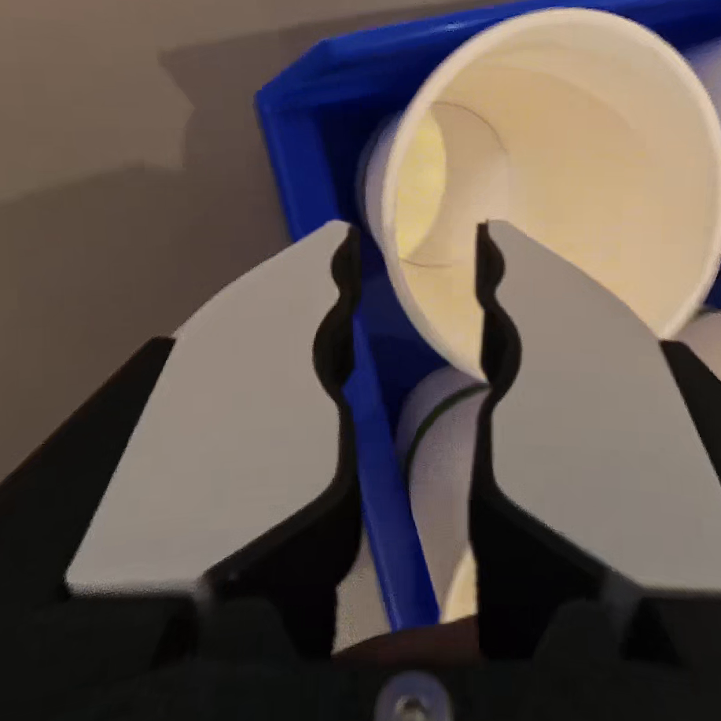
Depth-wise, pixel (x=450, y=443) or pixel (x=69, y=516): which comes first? pixel (x=69, y=516)
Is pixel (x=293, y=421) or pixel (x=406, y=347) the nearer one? pixel (x=293, y=421)
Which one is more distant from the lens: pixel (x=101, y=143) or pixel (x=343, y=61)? pixel (x=101, y=143)
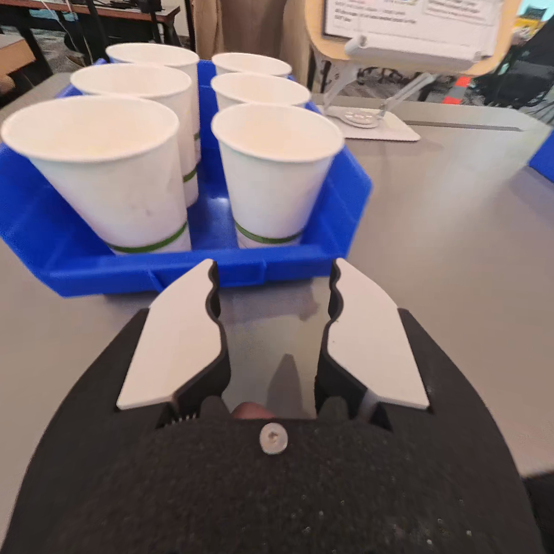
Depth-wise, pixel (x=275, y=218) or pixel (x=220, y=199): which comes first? pixel (x=275, y=218)
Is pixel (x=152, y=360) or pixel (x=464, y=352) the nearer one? pixel (x=152, y=360)
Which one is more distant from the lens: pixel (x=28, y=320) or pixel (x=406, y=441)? pixel (x=28, y=320)
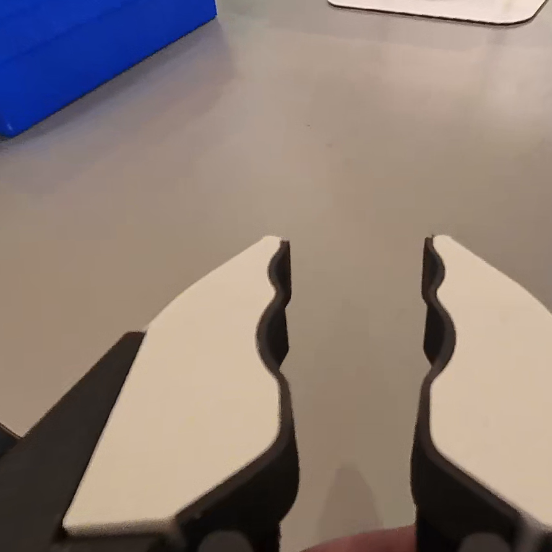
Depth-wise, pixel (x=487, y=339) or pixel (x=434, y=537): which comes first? pixel (x=487, y=339)
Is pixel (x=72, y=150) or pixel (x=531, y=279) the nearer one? pixel (x=531, y=279)
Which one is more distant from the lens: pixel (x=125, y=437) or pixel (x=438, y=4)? pixel (x=438, y=4)
